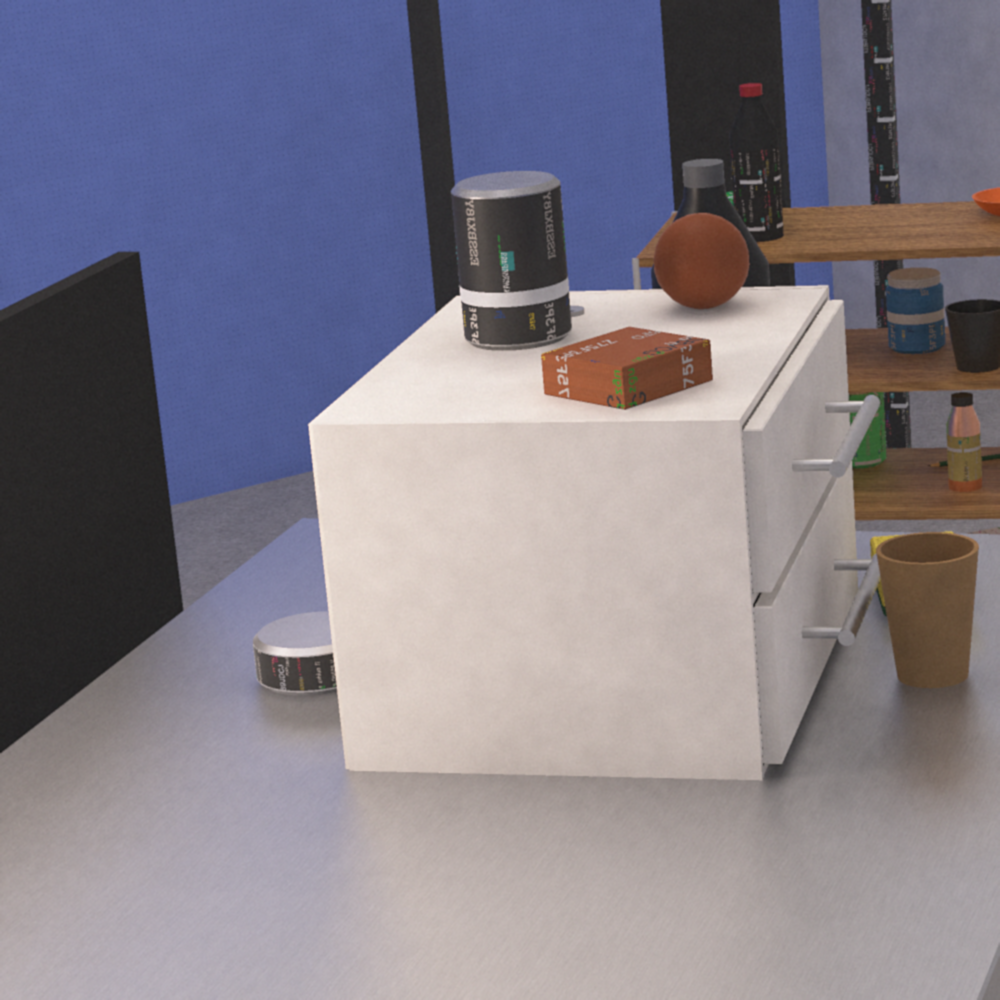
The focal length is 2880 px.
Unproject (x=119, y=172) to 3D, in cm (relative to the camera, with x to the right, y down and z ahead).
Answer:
(-70.6, -60.8, 534.8)

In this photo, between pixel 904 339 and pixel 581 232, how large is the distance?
2009mm

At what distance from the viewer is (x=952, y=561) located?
74.34 inches

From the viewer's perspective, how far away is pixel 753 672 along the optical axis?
5.828 ft

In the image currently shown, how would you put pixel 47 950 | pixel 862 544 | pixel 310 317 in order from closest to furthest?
pixel 47 950, pixel 862 544, pixel 310 317

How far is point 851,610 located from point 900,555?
7.7 centimetres

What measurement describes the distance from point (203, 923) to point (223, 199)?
3.909m

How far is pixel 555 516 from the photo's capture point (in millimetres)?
1779

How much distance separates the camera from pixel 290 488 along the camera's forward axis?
5.589 m

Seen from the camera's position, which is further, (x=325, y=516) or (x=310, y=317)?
(x=310, y=317)

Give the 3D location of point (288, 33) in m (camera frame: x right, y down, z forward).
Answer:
(-0.402, -0.886, 5.471)

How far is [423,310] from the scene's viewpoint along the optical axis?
5752mm

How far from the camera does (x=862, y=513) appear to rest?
390.7cm

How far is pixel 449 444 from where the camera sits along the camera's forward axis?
70.20 inches

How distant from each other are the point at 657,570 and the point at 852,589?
342 millimetres

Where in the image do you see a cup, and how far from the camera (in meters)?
[929, 605], 1.898 meters

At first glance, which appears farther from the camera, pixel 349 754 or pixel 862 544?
pixel 862 544

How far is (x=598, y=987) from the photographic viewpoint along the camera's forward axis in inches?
60.77
